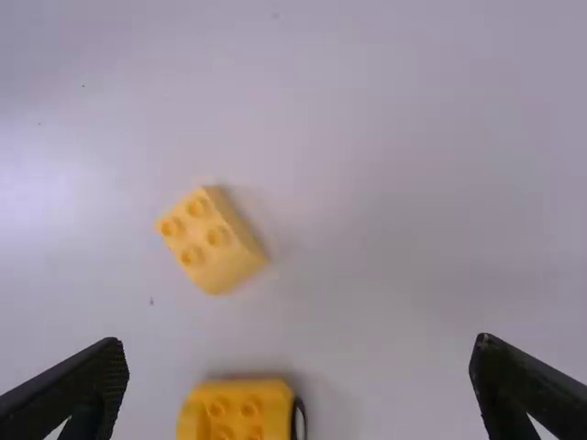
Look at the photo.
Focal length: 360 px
From the tips of the fingers, how far forward along the approach axis is the small yellow plastic block near (211, 240)?
Answer: 2.7 inches
Would the tool's pointing direction hit within 0.81 inches of the small yellow plastic block near (211, 240)? (Y/N)
Answer: N
